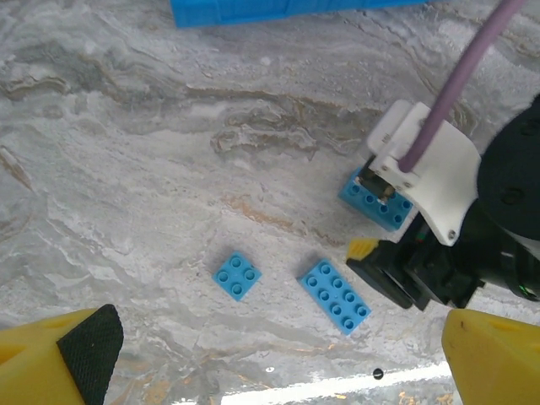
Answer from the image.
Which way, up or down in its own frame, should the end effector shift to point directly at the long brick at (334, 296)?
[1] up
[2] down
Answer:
[2]
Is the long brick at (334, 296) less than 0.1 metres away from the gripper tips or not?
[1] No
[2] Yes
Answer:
[1]
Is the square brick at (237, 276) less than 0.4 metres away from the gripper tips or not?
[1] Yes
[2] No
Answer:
[1]
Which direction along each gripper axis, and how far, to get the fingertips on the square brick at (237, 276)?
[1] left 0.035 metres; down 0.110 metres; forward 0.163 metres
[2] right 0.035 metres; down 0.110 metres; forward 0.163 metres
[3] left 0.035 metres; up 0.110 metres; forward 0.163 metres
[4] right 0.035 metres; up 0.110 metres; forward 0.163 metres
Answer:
[1]
